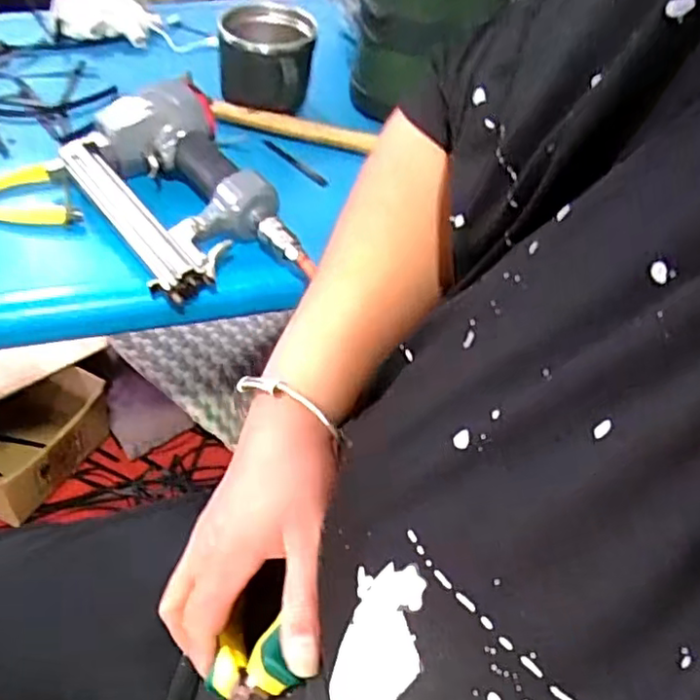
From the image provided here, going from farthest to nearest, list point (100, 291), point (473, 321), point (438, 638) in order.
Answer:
1. point (100, 291)
2. point (473, 321)
3. point (438, 638)

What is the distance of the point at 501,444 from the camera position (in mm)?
196

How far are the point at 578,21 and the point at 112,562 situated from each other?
37.2 cm

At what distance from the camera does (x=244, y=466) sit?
0.315 m

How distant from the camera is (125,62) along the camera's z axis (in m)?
0.859

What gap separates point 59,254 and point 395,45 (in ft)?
1.398

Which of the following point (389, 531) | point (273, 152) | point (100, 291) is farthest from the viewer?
point (273, 152)

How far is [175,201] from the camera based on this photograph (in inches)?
26.47

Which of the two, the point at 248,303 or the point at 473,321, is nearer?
the point at 473,321

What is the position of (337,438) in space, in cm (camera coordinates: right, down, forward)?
(-0.8, 4.6, 31.8)

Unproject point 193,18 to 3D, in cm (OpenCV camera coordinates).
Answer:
(-22.7, -45.1, 95.4)

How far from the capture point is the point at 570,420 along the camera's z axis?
0.615 ft

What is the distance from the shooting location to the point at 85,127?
0.727m

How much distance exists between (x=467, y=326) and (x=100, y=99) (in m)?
0.684

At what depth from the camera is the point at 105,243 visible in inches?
22.79

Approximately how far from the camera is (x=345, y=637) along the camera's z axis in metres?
0.215

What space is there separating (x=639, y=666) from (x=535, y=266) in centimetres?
12.8

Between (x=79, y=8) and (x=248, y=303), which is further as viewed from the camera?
(x=79, y=8)

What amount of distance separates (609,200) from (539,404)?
2.68 inches

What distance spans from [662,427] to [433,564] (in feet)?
0.236

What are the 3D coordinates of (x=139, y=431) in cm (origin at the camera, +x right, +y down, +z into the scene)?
(-34.1, 13.4, 99.0)

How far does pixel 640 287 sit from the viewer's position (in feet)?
0.644

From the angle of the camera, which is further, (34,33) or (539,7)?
(34,33)
